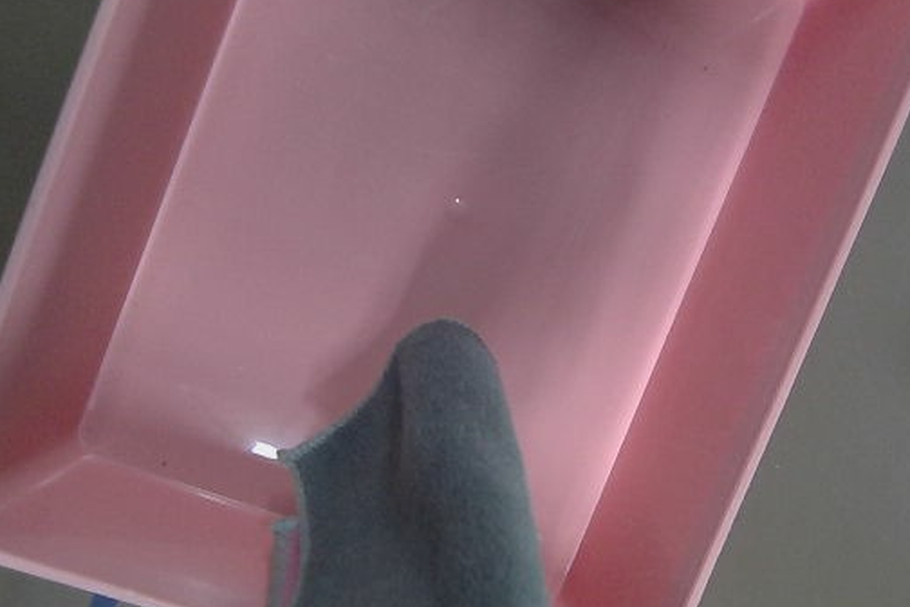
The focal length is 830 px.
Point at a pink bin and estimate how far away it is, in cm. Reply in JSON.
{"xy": [618, 174], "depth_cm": 36.7}
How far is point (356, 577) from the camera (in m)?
0.182
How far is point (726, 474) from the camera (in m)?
0.299
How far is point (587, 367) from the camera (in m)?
0.378
